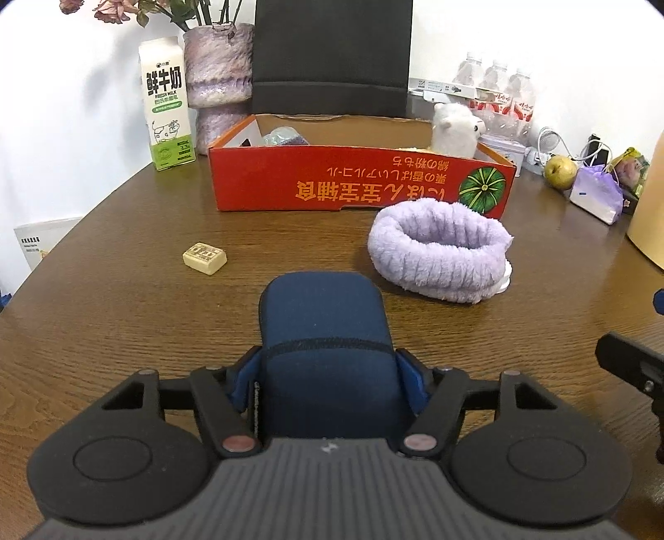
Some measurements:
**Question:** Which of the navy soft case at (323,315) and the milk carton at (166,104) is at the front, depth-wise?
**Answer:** the navy soft case

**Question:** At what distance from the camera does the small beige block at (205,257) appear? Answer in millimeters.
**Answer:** 226mm

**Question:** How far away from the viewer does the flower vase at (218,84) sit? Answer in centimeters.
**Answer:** 40.1cm

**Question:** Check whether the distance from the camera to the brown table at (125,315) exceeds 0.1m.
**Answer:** yep

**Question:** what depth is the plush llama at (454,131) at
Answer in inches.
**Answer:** 11.5in

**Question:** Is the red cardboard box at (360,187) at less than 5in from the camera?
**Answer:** nope

